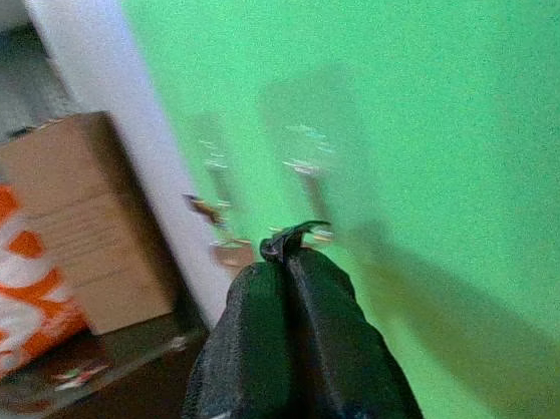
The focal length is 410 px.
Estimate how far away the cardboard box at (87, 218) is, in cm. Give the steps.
Real span ~ 39.9 cm
Opposite edges: (45, 126), (135, 322)
Span in the image = sqrt((135 - 45)**2 + (322 - 126)**2) = 216 px
Depth = focal length * real span / span in the image = 410 * 39.9 / 216 = 75.7 cm
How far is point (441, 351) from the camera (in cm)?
10.5
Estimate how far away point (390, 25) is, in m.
0.076
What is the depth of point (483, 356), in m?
0.091
